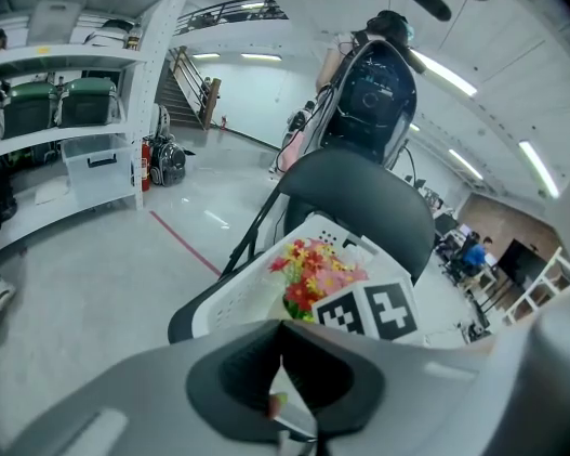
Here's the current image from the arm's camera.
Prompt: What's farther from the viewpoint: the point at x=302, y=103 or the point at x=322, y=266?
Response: point at x=302, y=103

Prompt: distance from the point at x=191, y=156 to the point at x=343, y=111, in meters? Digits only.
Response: 1.65

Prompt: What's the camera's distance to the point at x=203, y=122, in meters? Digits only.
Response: 3.35

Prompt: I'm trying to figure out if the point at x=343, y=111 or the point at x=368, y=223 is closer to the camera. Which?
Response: point at x=368, y=223

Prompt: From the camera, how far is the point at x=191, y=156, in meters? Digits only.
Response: 1.56

